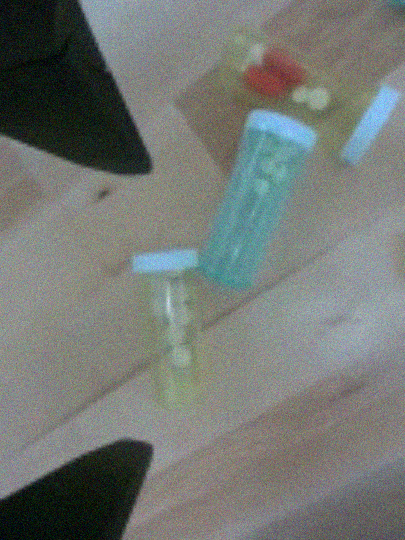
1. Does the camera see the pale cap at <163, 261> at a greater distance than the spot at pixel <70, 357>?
No
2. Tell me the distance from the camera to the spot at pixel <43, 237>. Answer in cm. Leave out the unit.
17.5
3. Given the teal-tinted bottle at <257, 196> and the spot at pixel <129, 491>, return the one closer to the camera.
spot at pixel <129, 491>
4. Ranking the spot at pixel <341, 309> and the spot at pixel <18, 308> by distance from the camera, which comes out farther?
spot at pixel <18, 308>
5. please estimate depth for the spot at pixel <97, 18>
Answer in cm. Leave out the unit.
16.2
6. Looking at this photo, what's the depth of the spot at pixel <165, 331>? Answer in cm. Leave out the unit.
16.5
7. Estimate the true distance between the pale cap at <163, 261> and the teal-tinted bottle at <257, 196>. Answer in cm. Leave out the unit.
4.3
